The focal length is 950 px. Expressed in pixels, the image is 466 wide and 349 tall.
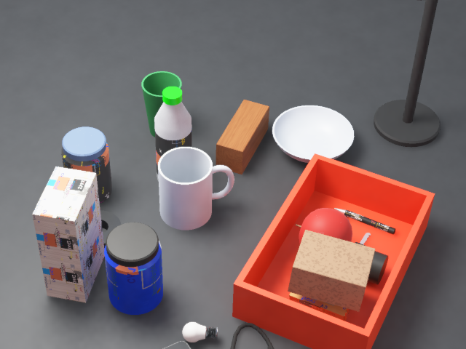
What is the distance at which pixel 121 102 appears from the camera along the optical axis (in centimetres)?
170.8

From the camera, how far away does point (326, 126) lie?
1.66 m

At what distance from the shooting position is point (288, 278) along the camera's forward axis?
4.665 ft

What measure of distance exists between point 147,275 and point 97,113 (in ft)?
1.53

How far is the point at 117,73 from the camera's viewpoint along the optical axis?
1769 millimetres

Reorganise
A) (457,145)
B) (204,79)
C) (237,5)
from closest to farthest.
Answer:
(457,145)
(204,79)
(237,5)

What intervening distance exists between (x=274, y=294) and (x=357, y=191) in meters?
0.29

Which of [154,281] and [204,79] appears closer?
[154,281]

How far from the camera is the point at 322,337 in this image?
1.31 meters

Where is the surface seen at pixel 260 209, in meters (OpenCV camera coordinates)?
(0.044, 0.056, 1.527)

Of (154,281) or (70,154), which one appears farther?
(70,154)

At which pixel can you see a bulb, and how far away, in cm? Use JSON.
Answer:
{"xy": [198, 332], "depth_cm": 132.2}

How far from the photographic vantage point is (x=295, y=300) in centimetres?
137.1

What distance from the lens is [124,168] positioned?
1587 millimetres

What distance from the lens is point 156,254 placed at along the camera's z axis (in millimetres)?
1313

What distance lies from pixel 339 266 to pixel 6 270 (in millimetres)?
501

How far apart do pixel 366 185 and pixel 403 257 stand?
0.560ft

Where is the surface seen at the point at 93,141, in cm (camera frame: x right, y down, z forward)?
(-21.6, -5.1, 146.3)
